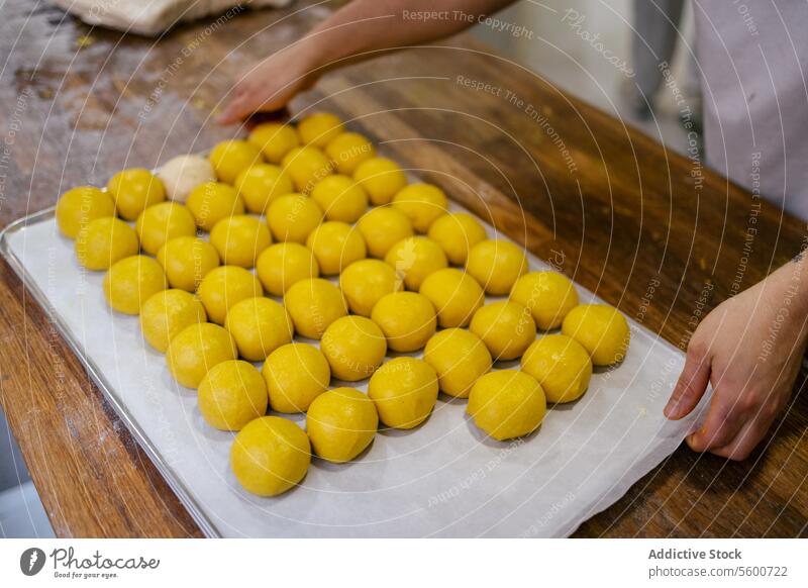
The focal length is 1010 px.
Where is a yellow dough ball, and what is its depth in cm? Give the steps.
Position in the image: (507, 404)
Opposite edges: (469, 403), (546, 405)
Size in the image = √((546 − 469)² + (405 − 403)²) = 77 px
Real size ≈ 6.2 cm
Distance from the camera = focal length × real size / size in the image = 1010 × 6.2 / 77 = 81.3 cm
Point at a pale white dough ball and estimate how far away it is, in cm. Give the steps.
Position in the image: (185, 175)
Opposite edges: (163, 184), (212, 166)
Size in the image = √((212 − 163)² + (184 − 166)²) = 52 px
Real size ≈ 5.2 cm
Distance from the camera = focal length × real size / size in the image = 1010 × 5.2 / 52 = 101.0 cm
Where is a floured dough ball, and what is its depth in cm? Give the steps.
Position in the image: (270, 456)
Opposite edges: (238, 482), (302, 429)
Size in the image = √((302 − 238)² + (482 − 429)²) = 83 px
Real size ≈ 6.2 cm
Distance from the camera = focal length × real size / size in the image = 1010 × 6.2 / 83 = 75.4 cm
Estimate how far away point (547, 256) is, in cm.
97.1
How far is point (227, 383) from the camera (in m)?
0.80
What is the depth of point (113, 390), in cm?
82.5
